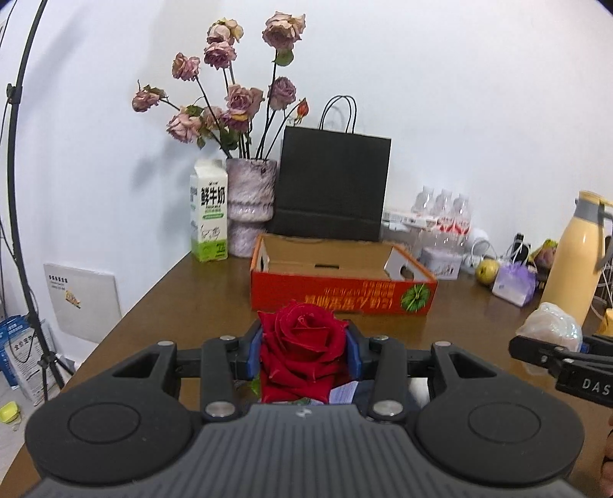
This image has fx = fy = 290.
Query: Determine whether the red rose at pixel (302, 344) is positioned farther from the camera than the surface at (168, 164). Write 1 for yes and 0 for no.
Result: 0
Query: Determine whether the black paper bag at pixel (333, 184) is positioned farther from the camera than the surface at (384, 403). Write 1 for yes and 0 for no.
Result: 1
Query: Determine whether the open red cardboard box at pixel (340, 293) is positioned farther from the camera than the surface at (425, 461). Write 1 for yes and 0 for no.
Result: 1
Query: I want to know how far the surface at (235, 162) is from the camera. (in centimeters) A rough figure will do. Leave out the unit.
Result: 62
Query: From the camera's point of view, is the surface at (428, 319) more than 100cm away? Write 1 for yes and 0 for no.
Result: 0
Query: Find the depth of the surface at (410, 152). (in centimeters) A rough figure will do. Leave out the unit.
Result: 72
